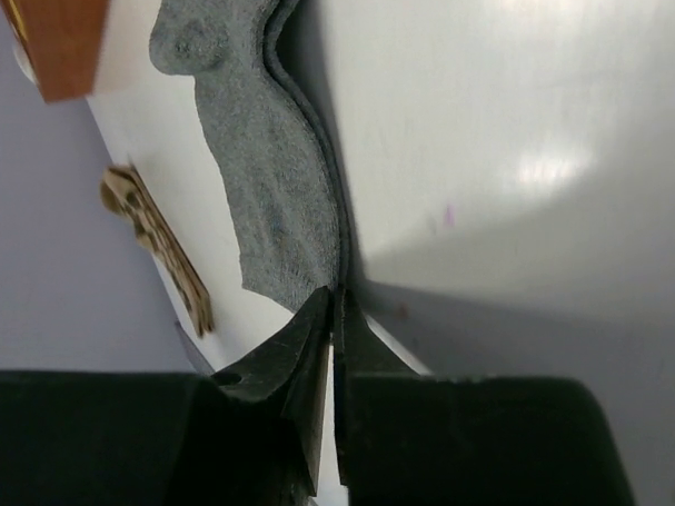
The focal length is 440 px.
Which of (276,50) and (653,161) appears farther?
(276,50)

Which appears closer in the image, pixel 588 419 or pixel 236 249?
pixel 588 419

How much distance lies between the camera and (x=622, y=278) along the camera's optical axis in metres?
0.070

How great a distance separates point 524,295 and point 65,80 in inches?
19.19

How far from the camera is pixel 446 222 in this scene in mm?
99

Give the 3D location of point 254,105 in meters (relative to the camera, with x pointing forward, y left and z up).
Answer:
(0.149, 0.028, 0.050)

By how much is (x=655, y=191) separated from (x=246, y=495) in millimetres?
66

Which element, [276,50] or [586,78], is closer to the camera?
[586,78]

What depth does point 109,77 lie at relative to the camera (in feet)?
1.231

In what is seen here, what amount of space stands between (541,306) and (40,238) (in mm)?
706

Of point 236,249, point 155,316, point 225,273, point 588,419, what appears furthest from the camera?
point 155,316

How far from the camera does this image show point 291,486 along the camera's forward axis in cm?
7.4

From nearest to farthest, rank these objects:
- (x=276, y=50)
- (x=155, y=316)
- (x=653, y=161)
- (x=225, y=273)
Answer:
1. (x=653, y=161)
2. (x=276, y=50)
3. (x=225, y=273)
4. (x=155, y=316)

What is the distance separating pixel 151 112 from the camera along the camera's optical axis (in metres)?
0.298

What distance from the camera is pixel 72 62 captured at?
1.246ft

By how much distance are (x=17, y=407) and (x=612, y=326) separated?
0.083m

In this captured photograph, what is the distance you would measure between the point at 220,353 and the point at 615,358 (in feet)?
1.405

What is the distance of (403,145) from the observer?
0.101m

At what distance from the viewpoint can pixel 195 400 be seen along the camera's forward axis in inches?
1.31

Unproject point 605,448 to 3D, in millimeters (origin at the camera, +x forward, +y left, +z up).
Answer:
(32, -20, -15)

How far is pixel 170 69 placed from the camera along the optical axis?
17.3 centimetres

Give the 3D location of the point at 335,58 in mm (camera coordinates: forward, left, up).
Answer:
(109, 1, 49)

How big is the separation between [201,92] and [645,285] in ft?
0.557
